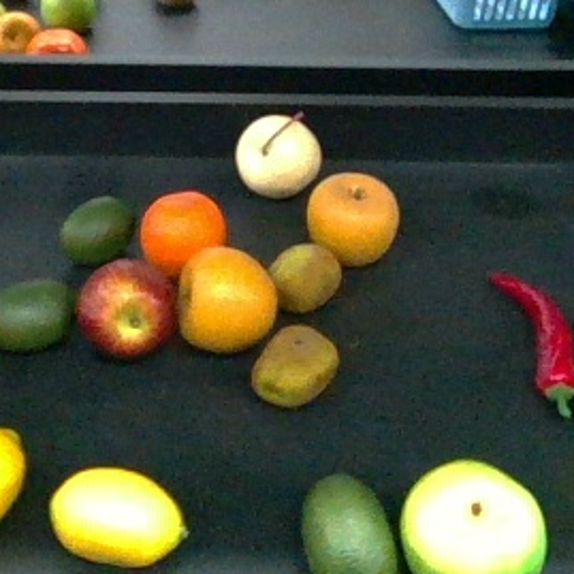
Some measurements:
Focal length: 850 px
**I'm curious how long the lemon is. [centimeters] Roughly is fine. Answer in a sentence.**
Based on the photo, the length of the lemon is estimated at 9 cm.

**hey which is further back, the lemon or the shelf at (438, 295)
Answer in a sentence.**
Of the lemon and the shelf, the more distant from the viewpoint is the shelf.

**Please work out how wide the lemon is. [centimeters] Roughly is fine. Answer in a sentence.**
To fit around the lemon, the fingers should spread 6 cm.

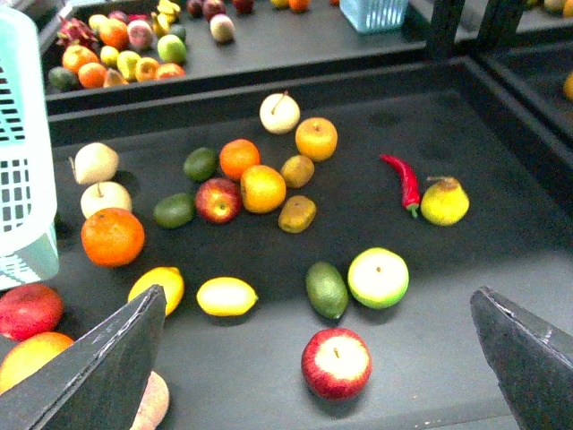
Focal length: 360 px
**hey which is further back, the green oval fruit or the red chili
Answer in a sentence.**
Of the green oval fruit and the red chili, the more distant from the viewpoint is the red chili.

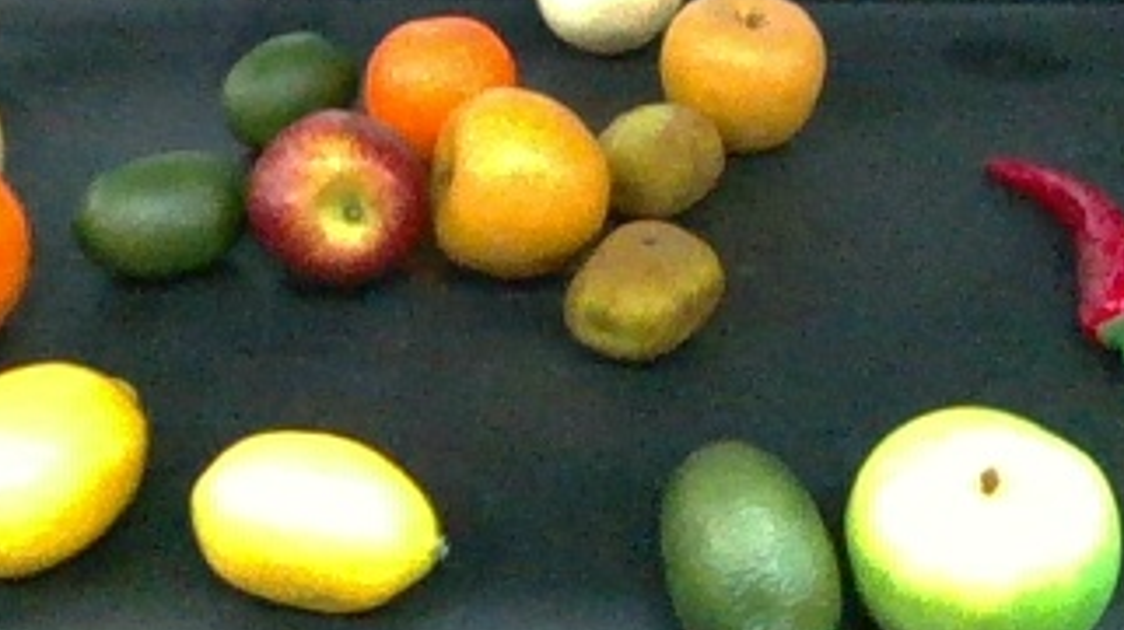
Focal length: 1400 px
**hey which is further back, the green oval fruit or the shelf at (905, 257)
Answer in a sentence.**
Of the green oval fruit and the shelf, the more distant from the viewpoint is the shelf.

